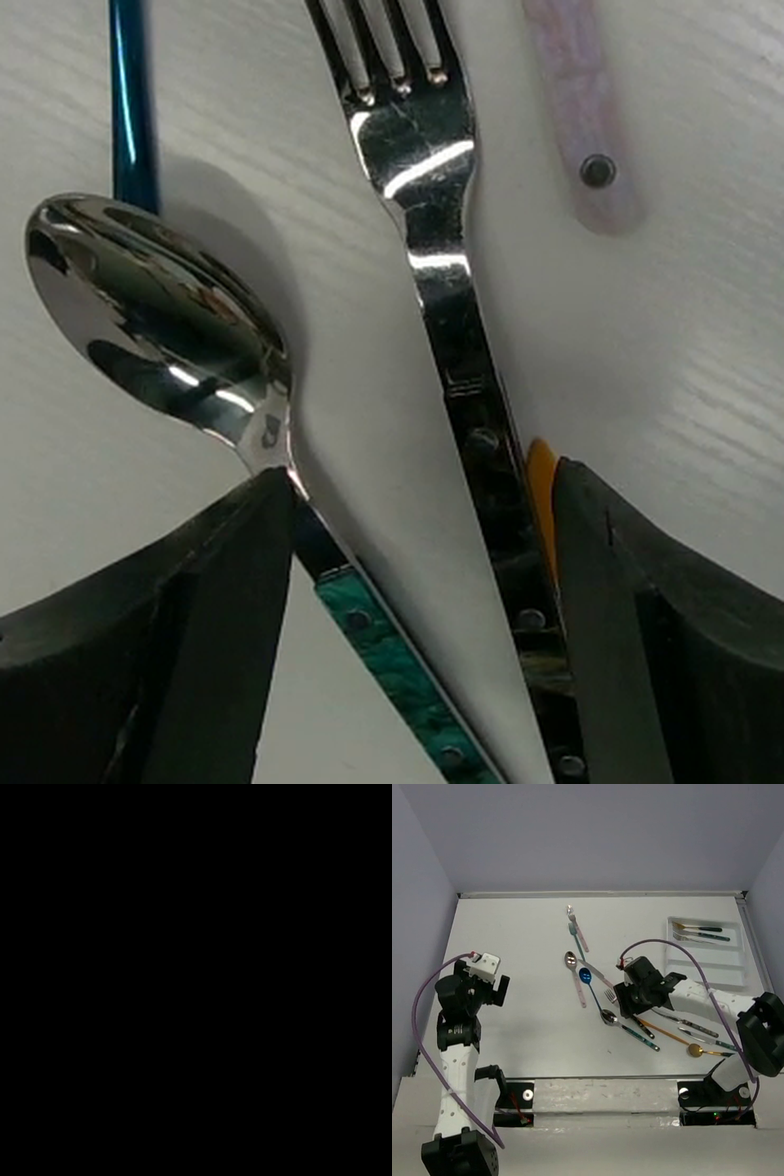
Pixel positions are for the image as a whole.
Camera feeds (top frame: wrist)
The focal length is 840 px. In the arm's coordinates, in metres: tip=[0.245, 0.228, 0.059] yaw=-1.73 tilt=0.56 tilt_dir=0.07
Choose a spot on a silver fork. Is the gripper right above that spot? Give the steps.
Silver fork: at (444, 263)
Going straight down, the gripper lands at: (447, 421)
Error right in the picture ≈ 0.000 m
Error up in the picture ≈ 0.033 m
Picture right, in the arm's axes = (cos(yaw), sin(yaw)) = (cos(-1.73), sin(-1.73)) = (-0.159, -0.987)
Picture up, in the arm's axes = (-sin(yaw), cos(yaw)) = (0.987, -0.159)
Move = error right × picture right + error up × picture up = 0.000 × (-0.159, -0.987) + 0.033 × (0.987, -0.159) = (0.033, -0.005) m
Goal = tip + move = (0.245, 0.228) + (0.033, -0.005) = (0.278, 0.223) m
Distance to move = √(0.033² + (-0.005)²) = 0.033 m
Lined up (within 0.02 m)? 0.033 ≥ 0.02, so no
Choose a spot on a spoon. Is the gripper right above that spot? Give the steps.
Spoon: at (163, 316)
Going straight down, the gripper lands at: (447, 421)
Error right in the picture ≈ -0.050 m
Error up in the picture ≈ 0.026 m
Picture right, in the arm's axes = (cos(yaw), sin(yaw)) = (cos(-1.73), sin(-1.73)) = (-0.159, -0.987)
Picture up, in the arm's axes = (-sin(yaw), cos(yaw)) = (0.987, -0.159)
Move = error right × picture right + error up × picture up = -0.050 × (-0.159, -0.987) + 0.026 × (0.987, -0.159) = (0.034, 0.045) m
Goal = tip + move = (0.245, 0.228) + (0.034, 0.045) = (0.279, 0.273) m
Distance to move = √(0.034² + 0.045²) = 0.056 m
Lined up (within 0.02 m)? 0.056 ≥ 0.02, so no
